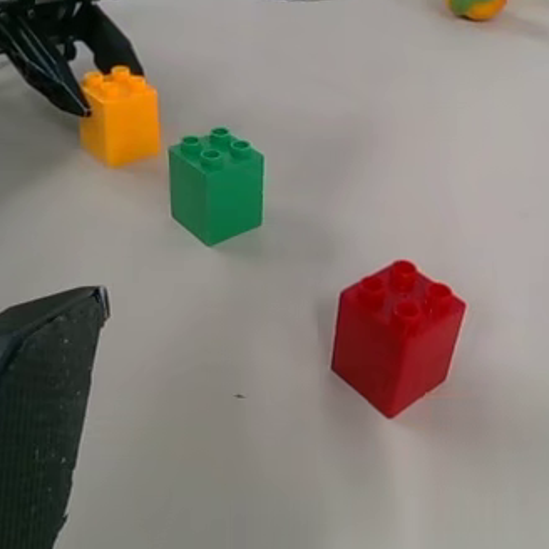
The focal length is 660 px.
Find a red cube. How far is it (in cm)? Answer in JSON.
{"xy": [400, 338], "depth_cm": 21.4}
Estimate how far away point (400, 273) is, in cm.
23.4
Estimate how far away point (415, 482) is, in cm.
21.3
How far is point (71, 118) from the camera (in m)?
0.40
